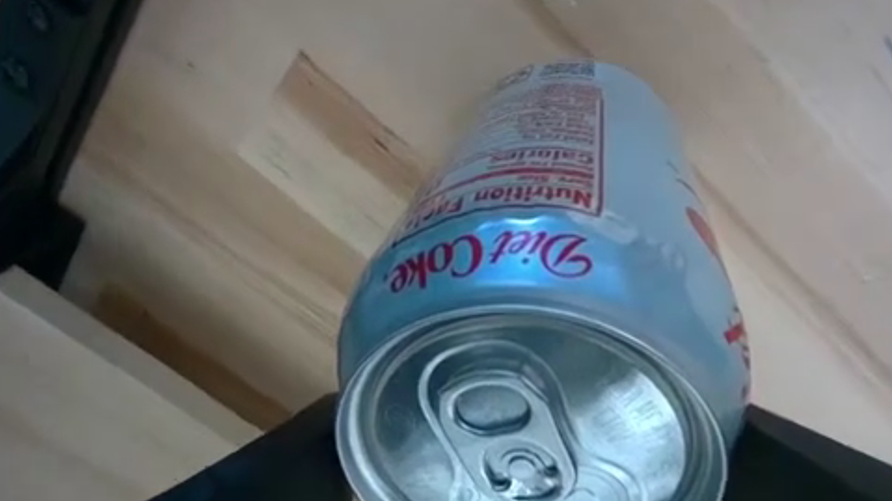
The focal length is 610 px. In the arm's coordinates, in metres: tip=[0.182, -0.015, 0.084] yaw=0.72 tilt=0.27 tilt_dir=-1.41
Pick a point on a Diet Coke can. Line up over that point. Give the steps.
Diet Coke can: pixel (552, 403)
Where the gripper would land: (535, 420)
Gap right in the picture ≈ 0.002 m
Gap up in the picture ≈ 0.016 m
Picture right, in the arm's axes = (cos(yaw), sin(yaw)) = (cos(0.72), sin(0.72)) = (0.752, 0.659)
Picture up, in the arm's axes = (-sin(yaw), cos(yaw)) = (-0.659, 0.752)
Move = gap right * picture right + gap up * picture up = 0.002 * (0.752, 0.659) + 0.016 * (-0.659, 0.752) = (-0.009, 0.013) m
Goal = tip + move = (0.182, -0.015) + (-0.009, 0.013) = (0.173, -0.002) m
Distance to move = sqrt((-0.009)^2 + 0.013^2) = 0.016 m
Lined up to begin with (within 0.02 m)? 0.016 < 0.02, so yes
